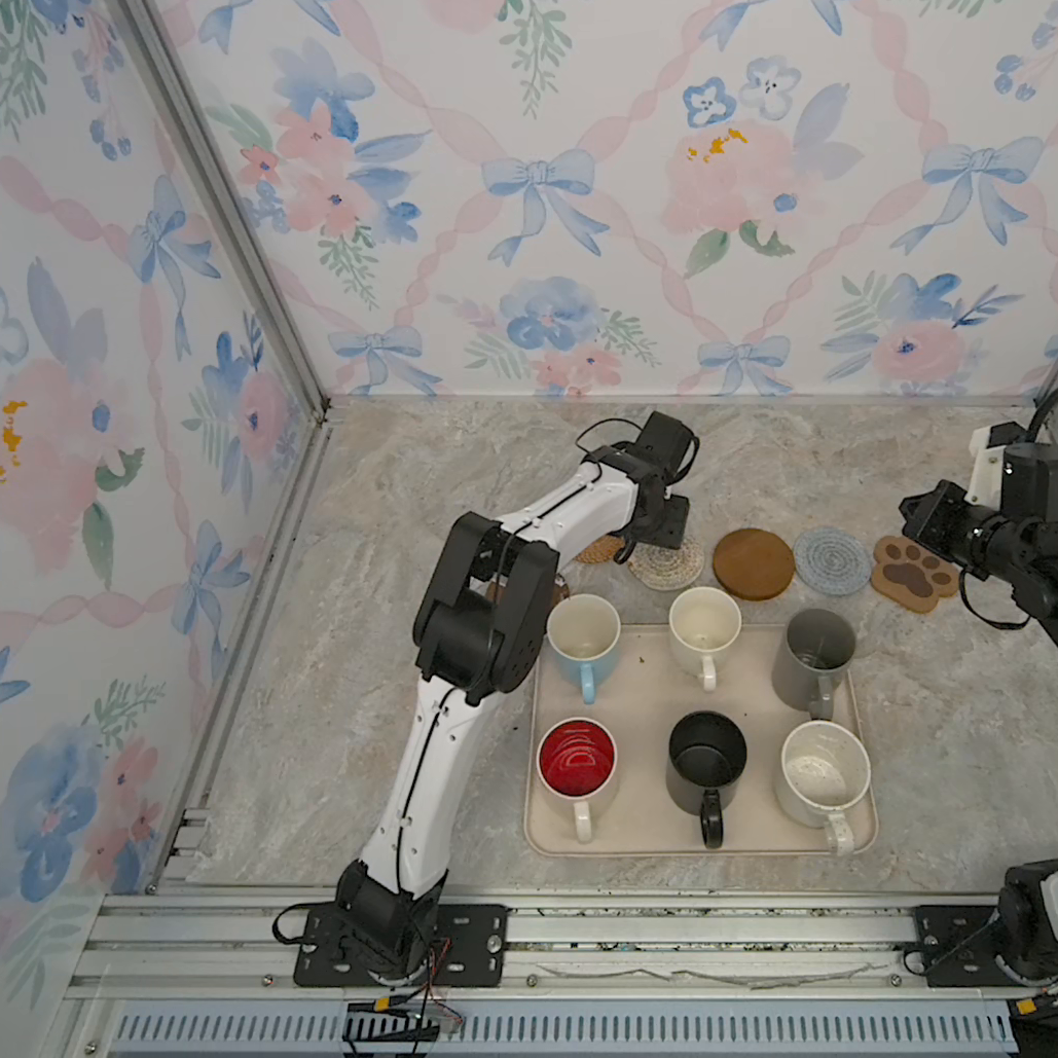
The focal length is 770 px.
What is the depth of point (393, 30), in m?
0.85
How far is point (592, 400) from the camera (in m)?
1.25
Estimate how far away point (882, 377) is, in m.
1.24
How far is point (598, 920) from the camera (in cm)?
78.3
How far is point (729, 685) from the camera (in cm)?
92.9
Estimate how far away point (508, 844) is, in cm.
81.8
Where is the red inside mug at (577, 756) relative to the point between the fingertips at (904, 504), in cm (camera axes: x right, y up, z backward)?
-35.8, -27.9, -0.9
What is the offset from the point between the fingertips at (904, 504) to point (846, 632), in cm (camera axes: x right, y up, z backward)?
-5.9, -14.4, -1.5
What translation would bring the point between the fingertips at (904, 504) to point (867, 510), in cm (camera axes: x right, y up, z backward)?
3.7, -1.7, -26.2
